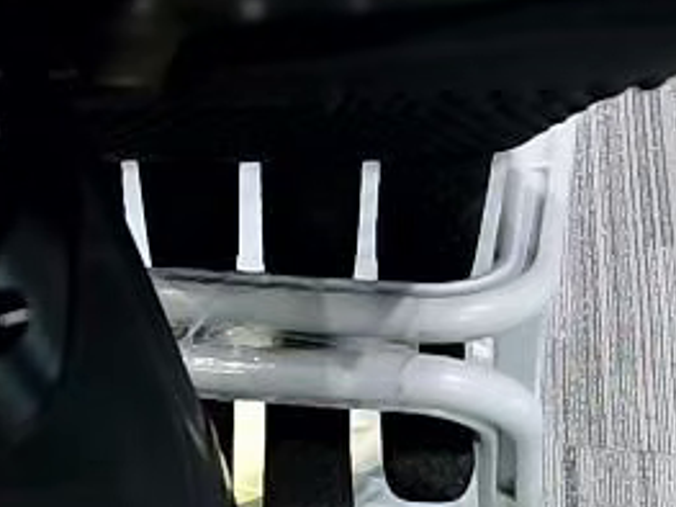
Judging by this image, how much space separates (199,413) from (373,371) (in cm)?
3.3

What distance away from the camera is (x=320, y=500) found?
0.119 m

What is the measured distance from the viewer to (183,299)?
10.3 centimetres

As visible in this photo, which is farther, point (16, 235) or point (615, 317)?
point (615, 317)

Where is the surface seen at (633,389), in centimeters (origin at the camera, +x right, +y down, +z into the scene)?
(24.6, 11.6, 66.9)

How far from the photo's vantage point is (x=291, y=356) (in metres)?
0.099

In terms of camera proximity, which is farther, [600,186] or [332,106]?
[600,186]

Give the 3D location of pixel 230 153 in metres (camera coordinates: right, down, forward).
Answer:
(-0.009, -0.008, 0.067)

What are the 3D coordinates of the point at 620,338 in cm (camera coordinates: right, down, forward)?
(24.1, 7.6, 69.4)

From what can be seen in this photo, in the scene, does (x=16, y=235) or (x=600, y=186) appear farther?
(x=600, y=186)

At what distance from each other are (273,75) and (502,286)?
0.064 meters

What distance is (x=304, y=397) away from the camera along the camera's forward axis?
96 millimetres

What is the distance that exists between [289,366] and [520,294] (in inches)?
1.37

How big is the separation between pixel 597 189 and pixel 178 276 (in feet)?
2.366

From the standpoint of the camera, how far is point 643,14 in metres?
0.052

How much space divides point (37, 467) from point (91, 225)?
0.017 meters

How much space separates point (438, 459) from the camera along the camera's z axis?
12.7 centimetres

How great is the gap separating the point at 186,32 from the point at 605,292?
0.710m

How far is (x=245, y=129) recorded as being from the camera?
0.063m

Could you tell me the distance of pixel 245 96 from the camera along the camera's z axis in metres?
0.054

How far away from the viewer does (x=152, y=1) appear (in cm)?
4.9
